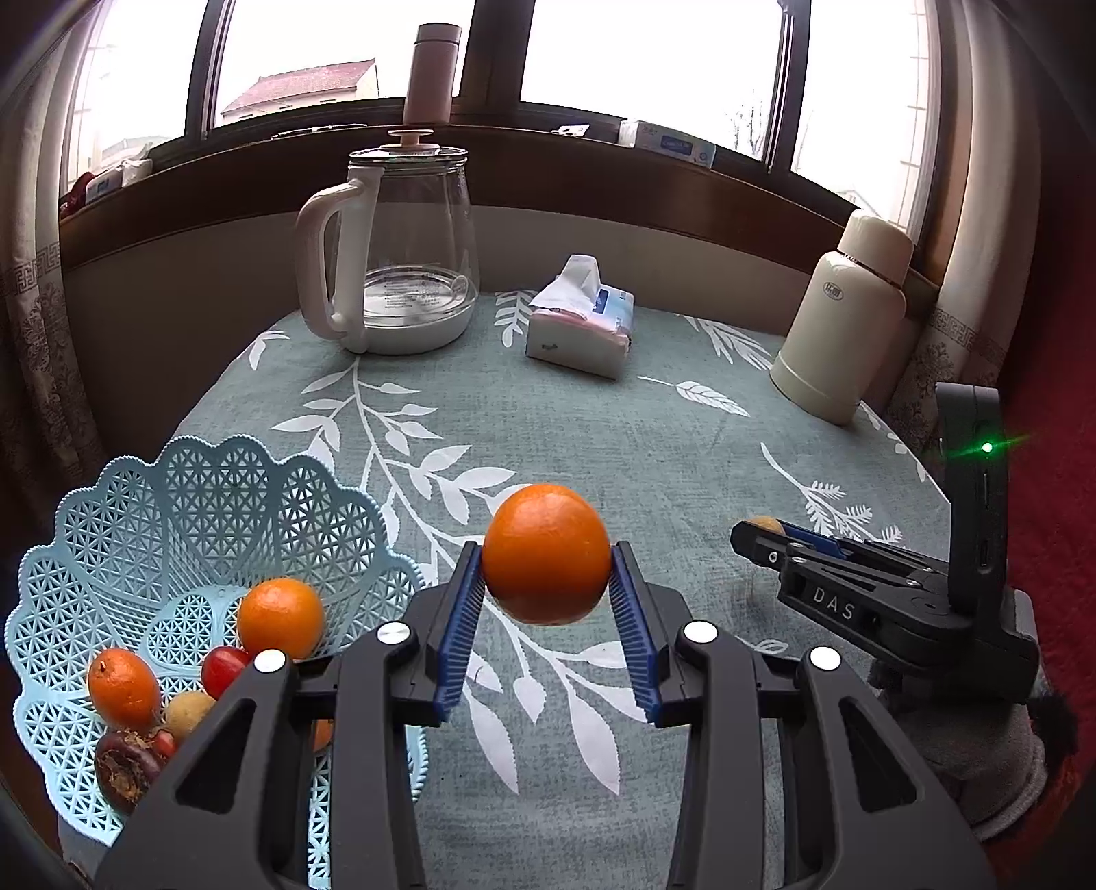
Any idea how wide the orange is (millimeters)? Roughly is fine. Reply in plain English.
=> 35 mm or so.
